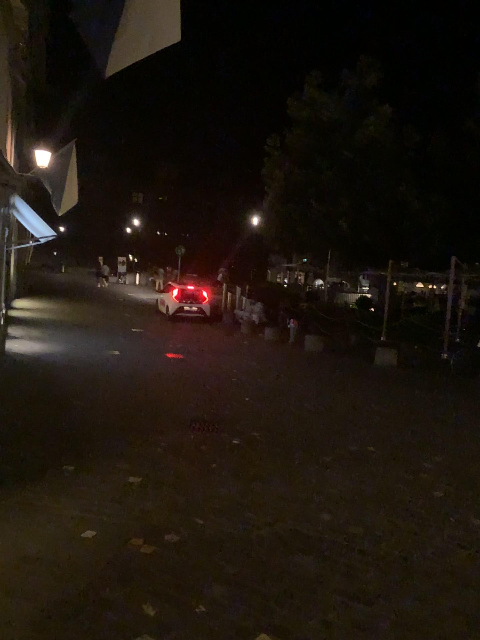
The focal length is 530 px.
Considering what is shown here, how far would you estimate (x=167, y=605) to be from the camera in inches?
103

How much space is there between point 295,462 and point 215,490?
1049 mm

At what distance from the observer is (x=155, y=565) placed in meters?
2.99

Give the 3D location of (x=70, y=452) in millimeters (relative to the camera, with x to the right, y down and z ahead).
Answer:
(-1500, 1238, 4730)

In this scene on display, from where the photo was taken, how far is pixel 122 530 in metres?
3.39

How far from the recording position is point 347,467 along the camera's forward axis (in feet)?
16.1

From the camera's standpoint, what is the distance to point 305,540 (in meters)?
3.43

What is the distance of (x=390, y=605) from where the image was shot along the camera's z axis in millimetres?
2791

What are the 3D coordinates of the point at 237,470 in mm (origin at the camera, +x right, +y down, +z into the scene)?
(-14, 1378, 4680)

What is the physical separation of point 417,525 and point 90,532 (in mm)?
2248

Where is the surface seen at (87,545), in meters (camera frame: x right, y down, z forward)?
(-0.90, 1.37, 3.16)

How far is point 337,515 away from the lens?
12.7 feet

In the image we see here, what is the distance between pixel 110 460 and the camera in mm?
4664

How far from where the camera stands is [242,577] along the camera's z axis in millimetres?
2926
